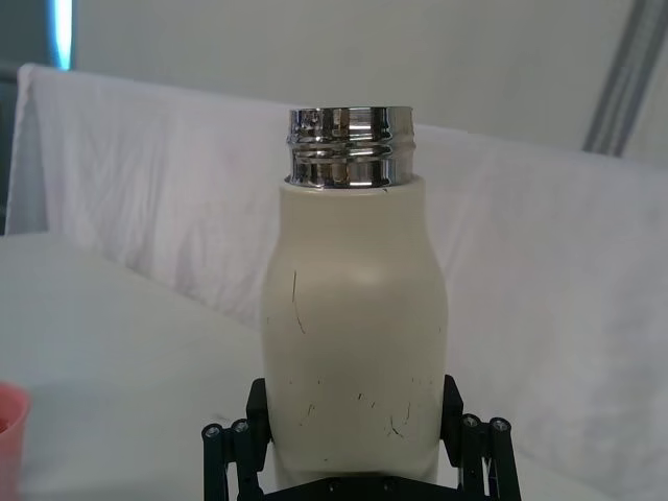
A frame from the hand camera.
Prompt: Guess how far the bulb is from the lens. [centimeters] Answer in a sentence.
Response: I can't spot any bulb.

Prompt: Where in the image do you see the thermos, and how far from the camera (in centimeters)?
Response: (354, 334), 12.0 cm

